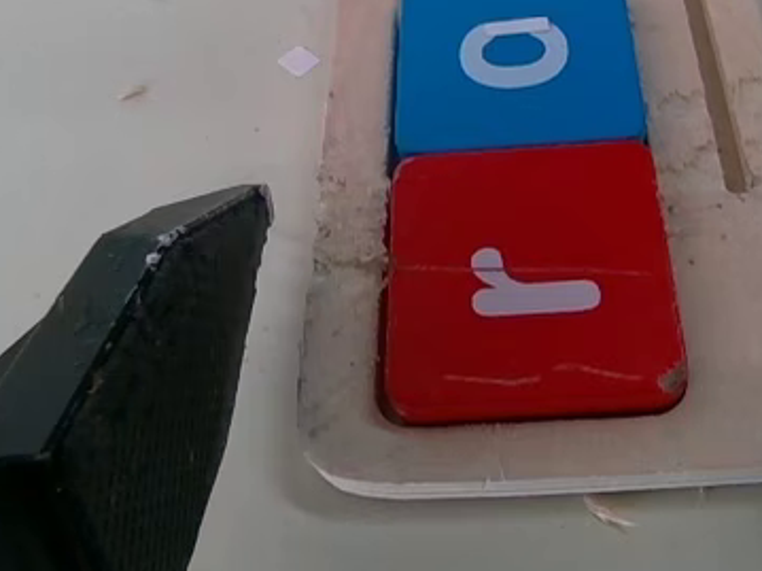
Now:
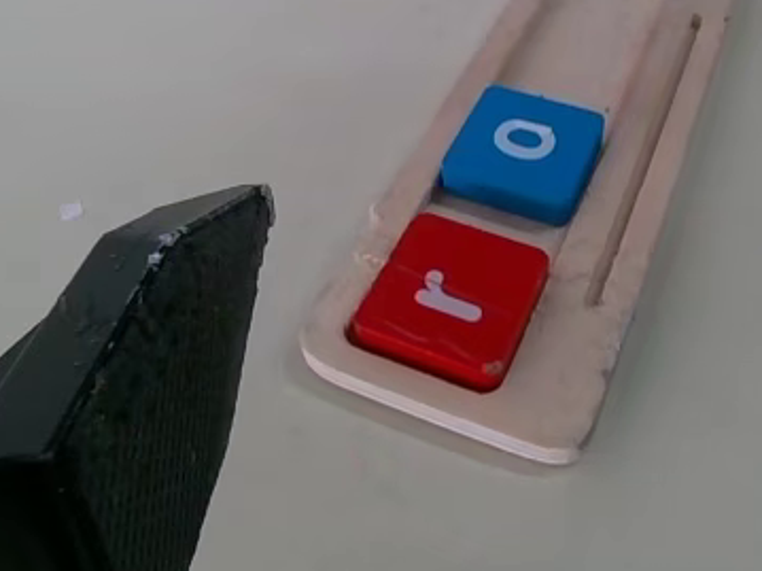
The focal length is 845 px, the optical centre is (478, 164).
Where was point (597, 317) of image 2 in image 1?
moved
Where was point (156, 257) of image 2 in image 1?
on the gripper
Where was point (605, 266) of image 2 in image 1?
moved
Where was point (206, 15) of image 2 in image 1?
out of view
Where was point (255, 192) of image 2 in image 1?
on the gripper
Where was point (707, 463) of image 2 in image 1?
out of view
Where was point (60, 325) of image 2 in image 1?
on the gripper
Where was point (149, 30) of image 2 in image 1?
out of view
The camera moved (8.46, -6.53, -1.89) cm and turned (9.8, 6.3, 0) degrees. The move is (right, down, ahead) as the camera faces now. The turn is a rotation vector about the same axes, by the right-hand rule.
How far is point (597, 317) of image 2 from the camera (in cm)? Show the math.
In image 1: it moved, so can't triangulate
Depth by eye ≈ 17.2 cm
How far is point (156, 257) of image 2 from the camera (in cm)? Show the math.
In image 1: it moves with the camera, so can't triangulate
Depth by eye ≈ 7.3 cm
